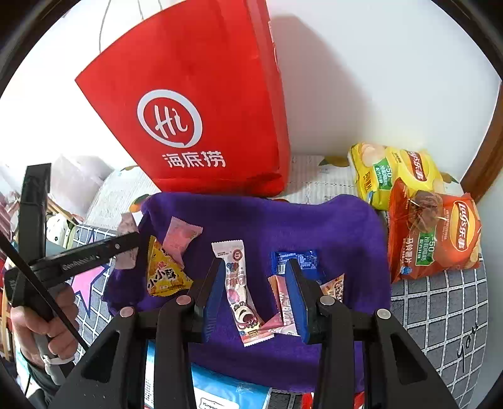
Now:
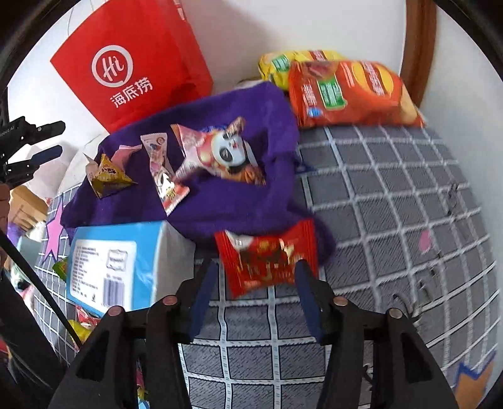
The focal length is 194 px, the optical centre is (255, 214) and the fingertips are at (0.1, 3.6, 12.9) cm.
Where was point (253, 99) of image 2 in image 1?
[351, 225]
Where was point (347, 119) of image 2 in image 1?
[426, 273]
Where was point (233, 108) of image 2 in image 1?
[327, 229]
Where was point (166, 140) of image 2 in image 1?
[244, 254]
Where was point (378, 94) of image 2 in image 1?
[459, 247]
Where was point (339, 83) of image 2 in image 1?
[436, 237]
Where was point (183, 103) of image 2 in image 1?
[265, 200]
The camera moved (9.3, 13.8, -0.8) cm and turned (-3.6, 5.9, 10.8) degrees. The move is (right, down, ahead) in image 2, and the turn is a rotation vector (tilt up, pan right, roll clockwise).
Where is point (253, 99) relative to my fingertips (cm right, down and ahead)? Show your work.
Match in image 1: (351, 225)
Lens distortion: too large to triangulate
Depth by eye ≈ 22.6 cm
Right of the camera ≈ -0.2 cm
Down from the camera ≈ -15.3 cm
Offset = (right, down, depth) − fingertips = (-0.2, -15.3, 22.6) − (0.1, 3.6, 12.9) = (-0.3, -18.9, 9.7) cm
Between the fingers? no
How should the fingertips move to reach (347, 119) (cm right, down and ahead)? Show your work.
Match in image 1: (426, 273)
Lens distortion: too large to triangulate
Depth by eye ≈ 19.6 cm
Right of the camera ≈ 11.2 cm
Down from the camera ≈ -11.5 cm
Offset = (right, down, depth) − fingertips = (11.2, -11.5, 19.6) − (0.1, 3.6, 12.9) = (11.1, -15.1, 6.7) cm
Between the fingers? no
